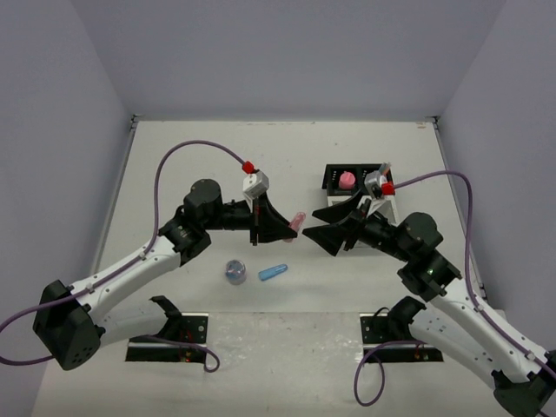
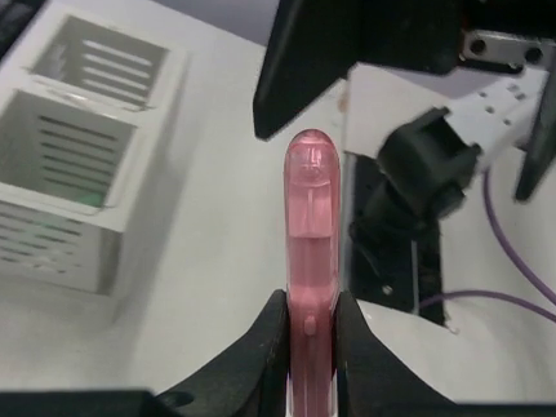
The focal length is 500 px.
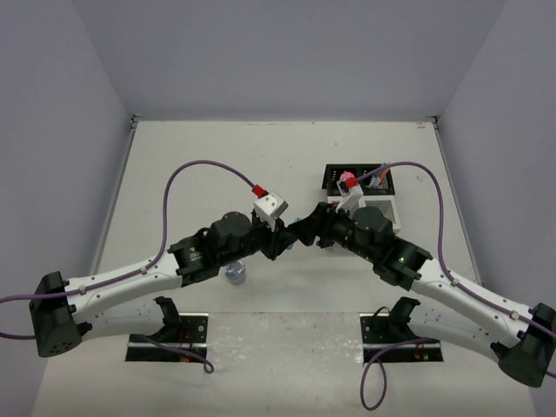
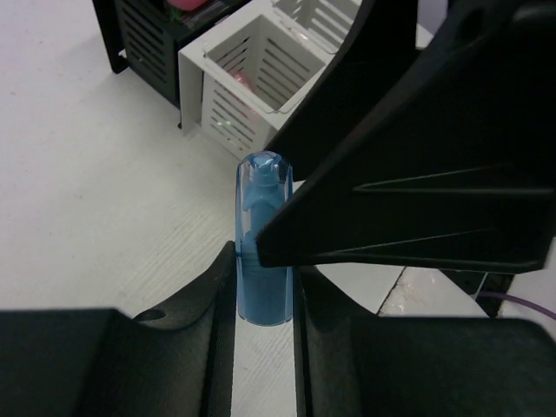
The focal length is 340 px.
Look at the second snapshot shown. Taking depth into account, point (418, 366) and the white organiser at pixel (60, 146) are 35.3 centimeters apart.
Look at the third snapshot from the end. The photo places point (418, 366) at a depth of 45.6 centimeters.
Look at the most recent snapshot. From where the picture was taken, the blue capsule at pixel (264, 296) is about 14.3 centimeters away.
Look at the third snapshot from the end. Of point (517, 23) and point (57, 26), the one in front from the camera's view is point (517, 23).
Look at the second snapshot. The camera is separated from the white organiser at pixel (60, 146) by 37.8 centimeters.
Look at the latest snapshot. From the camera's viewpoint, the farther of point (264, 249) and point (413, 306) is point (413, 306).
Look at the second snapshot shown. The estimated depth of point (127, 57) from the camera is 42.6 centimeters.
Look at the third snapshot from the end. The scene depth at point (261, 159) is 56.2 centimeters.
